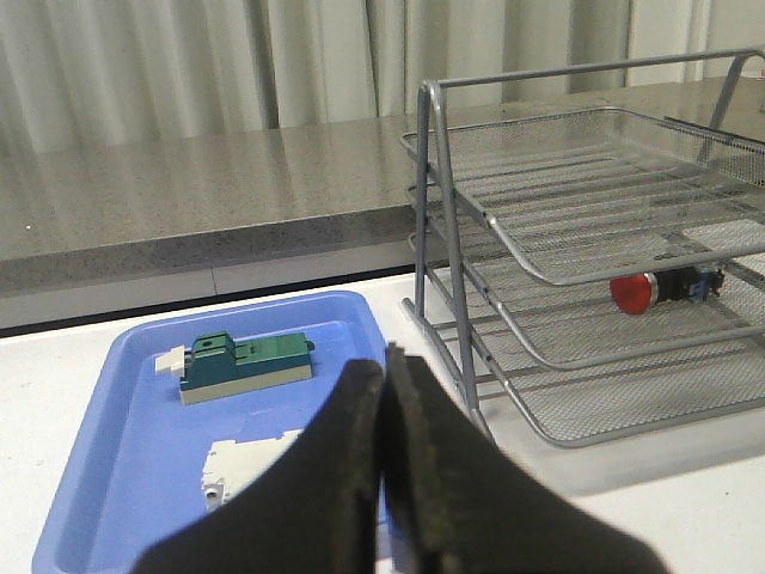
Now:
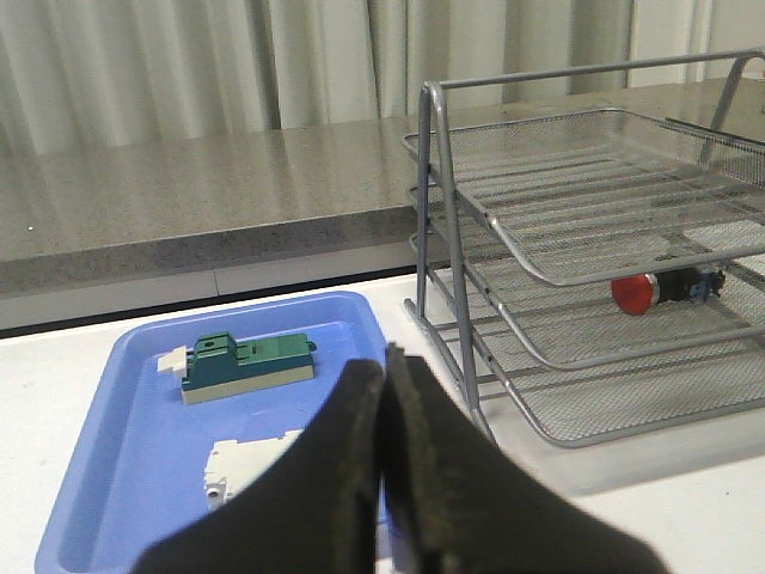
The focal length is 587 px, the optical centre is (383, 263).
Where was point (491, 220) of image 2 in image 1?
[490, 219]
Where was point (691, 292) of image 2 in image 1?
[690, 291]
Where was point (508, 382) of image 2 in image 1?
[507, 381]
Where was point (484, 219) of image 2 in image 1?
[483, 218]
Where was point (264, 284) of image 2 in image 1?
[263, 283]
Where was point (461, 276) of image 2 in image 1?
[460, 276]
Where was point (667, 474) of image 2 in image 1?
[666, 473]
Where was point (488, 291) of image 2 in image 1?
[487, 290]
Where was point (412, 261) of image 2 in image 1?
[411, 260]
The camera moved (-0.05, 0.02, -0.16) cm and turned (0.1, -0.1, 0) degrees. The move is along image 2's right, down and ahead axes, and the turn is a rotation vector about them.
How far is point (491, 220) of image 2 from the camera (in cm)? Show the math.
In image 1: (490, 219)
Lens distortion: small
With the camera's turn undone = (490, 219) rotated by (-0.1, 0.1, 0) degrees = (491, 220)
Disparity in x = 491 - 491 = 0 px, too small to triangulate
Depth by eye: about 38.9 cm
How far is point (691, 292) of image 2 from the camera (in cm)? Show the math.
In image 1: (690, 291)
Lens distortion: small
With the camera's turn undone = (690, 291) rotated by (-0.1, 0.1, 0) degrees = (691, 292)
Disparity in x = 691 - 691 = 0 px, too small to triangulate
Depth by eye: about 44.3 cm
